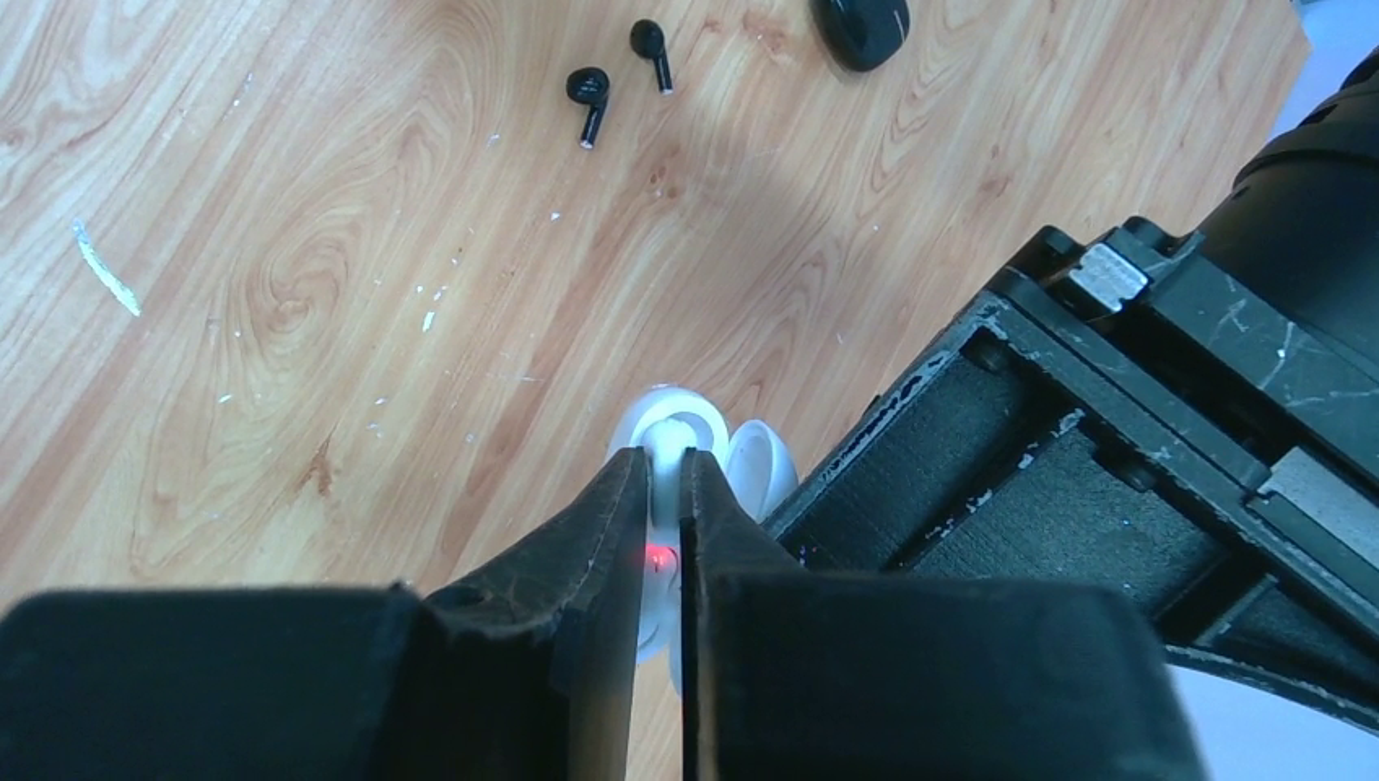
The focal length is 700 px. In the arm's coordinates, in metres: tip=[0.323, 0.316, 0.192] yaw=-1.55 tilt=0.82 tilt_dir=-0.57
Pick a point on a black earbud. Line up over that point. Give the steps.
Black earbud: pixel (586, 85)
Spot straight below the gripper: (461, 352)
Offset right in the image ~ 0.057 m
Offset up in the image ~ 0.110 m
Image right, in the arm's axes = (cos(yaw), sin(yaw)) = (cos(-1.55), sin(-1.55)) = (0.021, -1.000)
Image up, in the arm's axes = (-sin(yaw), cos(yaw)) = (1.000, 0.021)
Move = offset right * image right + offset up * image up = 0.057 * (0.021, -1.000) + 0.110 * (1.000, 0.021) = (0.111, -0.055) m
Target = tip + move = (0.323, 0.316) + (0.111, -0.055) = (0.434, 0.261) m
Length of the move = sqrt(0.111**2 + (-0.055)**2) = 0.124 m
Lined up before moving (within 0.02 m)? 0.124 >= 0.02, so no
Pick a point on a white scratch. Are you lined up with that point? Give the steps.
White scratch: pixel (108, 277)
Spot straight below the gripper: (461, 352)
Offset right in the image ~ -0.116 m
Offset up in the image ~ 0.037 m
Image right, in the arm's axes = (cos(yaw), sin(yaw)) = (cos(-1.55), sin(-1.55)) = (0.021, -1.000)
Image up, in the arm's axes = (-sin(yaw), cos(yaw)) = (1.000, 0.021)
Move = offset right * image right + offset up * image up = -0.116 * (0.021, -1.000) + 0.037 * (1.000, 0.021) = (0.035, 0.117) m
Target = tip + move = (0.323, 0.316) + (0.035, 0.117) = (0.358, 0.433) m
Length of the move = sqrt(0.035**2 + 0.117**2) = 0.122 m
Lined up (within 0.02 m)? 0.122 >= 0.02, so no
